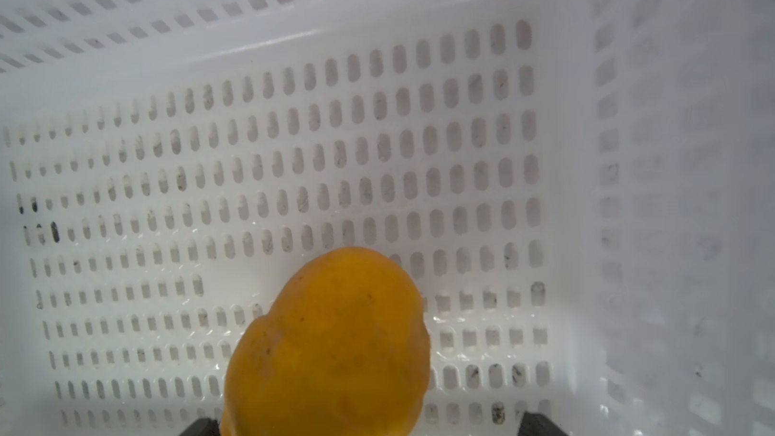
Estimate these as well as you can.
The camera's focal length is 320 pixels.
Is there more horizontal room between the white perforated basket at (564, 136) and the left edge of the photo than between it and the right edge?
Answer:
Yes.
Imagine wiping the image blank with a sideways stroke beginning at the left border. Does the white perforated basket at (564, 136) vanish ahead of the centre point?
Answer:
No.
